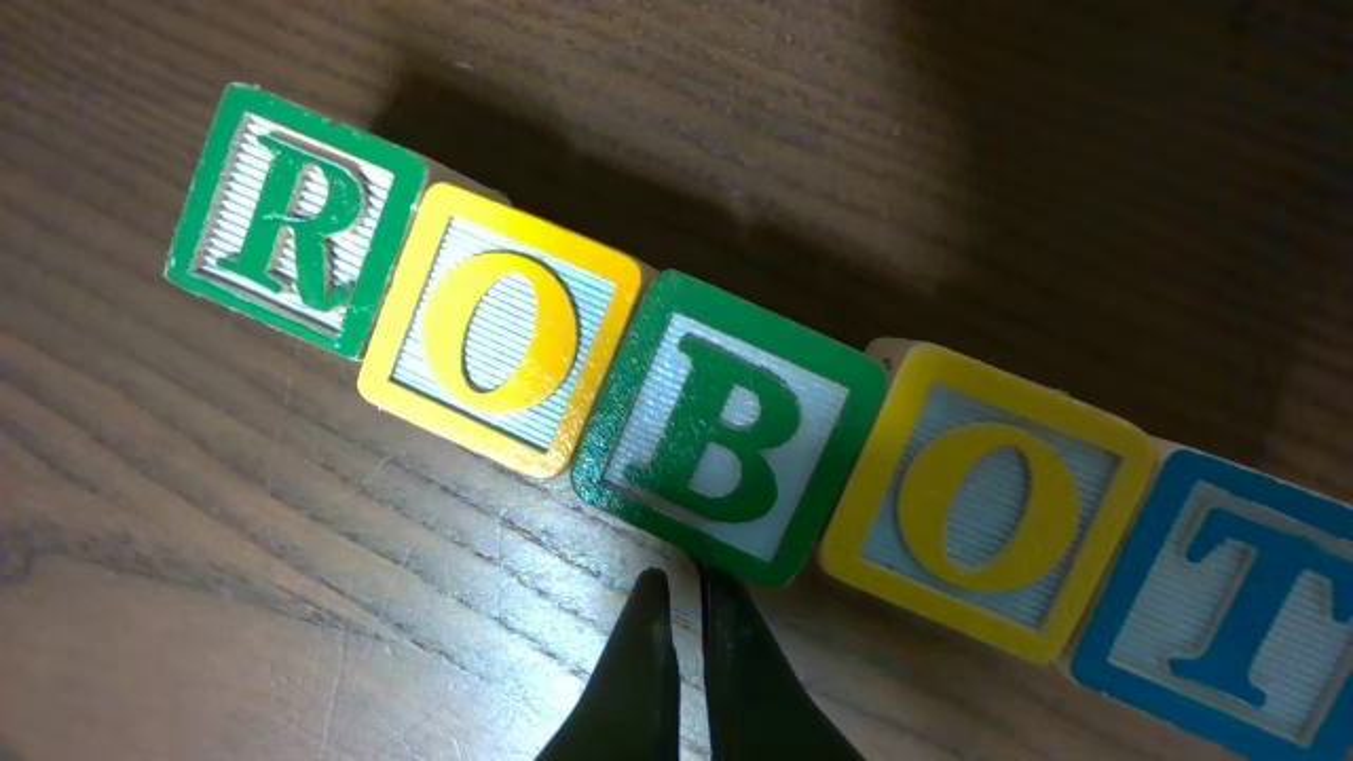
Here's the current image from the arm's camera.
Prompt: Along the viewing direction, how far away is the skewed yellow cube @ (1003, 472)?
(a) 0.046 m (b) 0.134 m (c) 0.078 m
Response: (c) 0.078 m

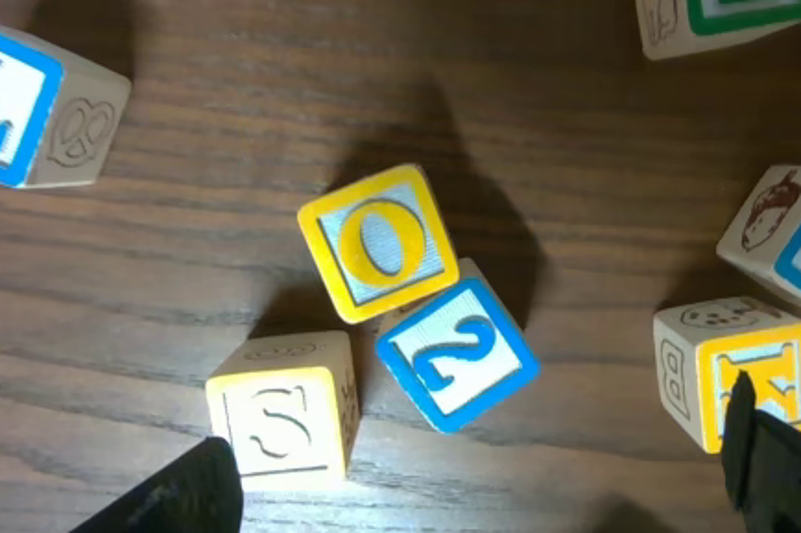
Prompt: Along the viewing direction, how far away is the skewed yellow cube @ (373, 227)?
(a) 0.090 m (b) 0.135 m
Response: (b) 0.135 m

